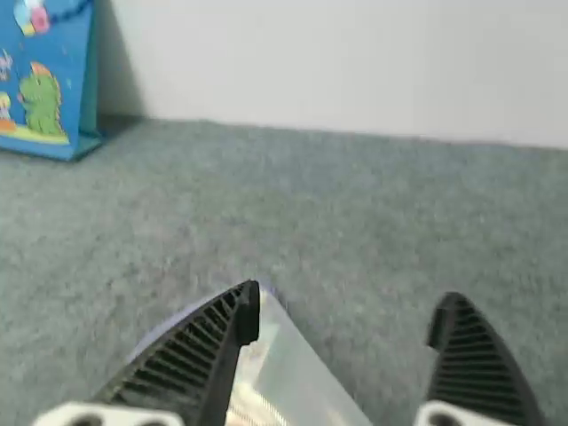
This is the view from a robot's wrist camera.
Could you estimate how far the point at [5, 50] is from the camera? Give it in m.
0.575 meters
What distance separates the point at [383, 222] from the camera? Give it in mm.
425 millimeters
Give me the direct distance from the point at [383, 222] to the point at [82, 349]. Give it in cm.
30.5 centimeters
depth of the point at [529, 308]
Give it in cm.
33.2 centimeters
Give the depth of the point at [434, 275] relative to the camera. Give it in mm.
366 millimeters
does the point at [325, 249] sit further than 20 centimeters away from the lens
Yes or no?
yes
